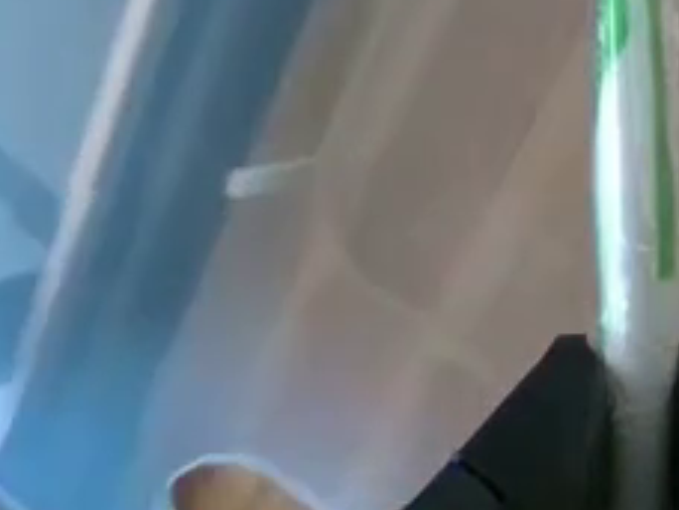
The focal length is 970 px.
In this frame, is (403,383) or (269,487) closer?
(403,383)

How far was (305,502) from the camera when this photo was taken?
22.6 cm

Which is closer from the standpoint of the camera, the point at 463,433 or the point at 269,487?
the point at 463,433

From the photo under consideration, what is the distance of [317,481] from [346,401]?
0.88 inches

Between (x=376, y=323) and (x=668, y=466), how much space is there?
0.112 metres

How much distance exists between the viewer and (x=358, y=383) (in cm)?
20.8

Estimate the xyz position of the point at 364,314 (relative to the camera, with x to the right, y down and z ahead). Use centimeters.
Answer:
(0.6, 1.2, 20.4)

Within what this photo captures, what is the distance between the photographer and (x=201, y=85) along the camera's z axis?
0.685 feet

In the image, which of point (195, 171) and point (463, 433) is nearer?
point (463, 433)

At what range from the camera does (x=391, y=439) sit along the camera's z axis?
0.678 feet

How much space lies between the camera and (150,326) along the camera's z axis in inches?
9.35

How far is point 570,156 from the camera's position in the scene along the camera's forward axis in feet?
0.556

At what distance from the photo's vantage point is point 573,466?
0.239 feet

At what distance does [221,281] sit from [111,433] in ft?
0.169

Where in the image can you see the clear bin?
(153, 58)

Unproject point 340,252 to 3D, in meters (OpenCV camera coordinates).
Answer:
(0.001, -0.001, 0.204)

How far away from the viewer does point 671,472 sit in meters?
0.093
